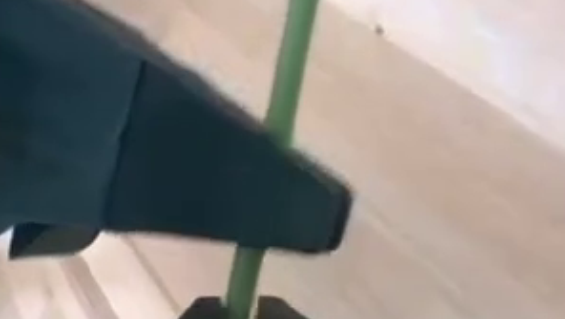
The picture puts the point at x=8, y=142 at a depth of ten centimetres.
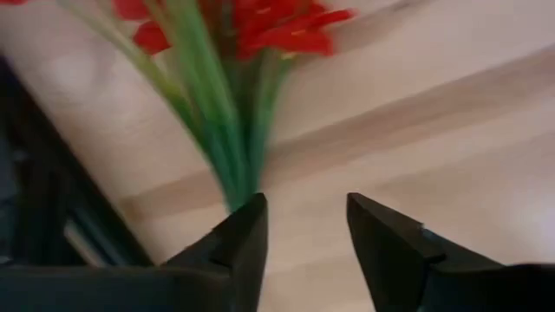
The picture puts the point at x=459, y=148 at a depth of seventeen centimetres.
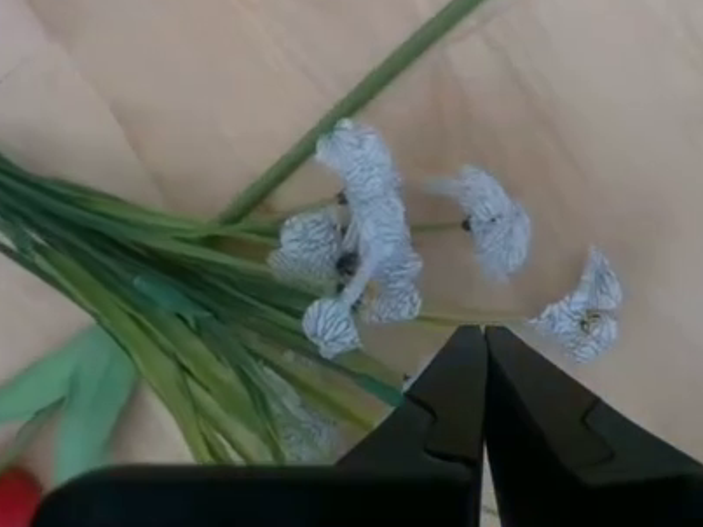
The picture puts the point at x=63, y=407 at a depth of twenty centimetres.
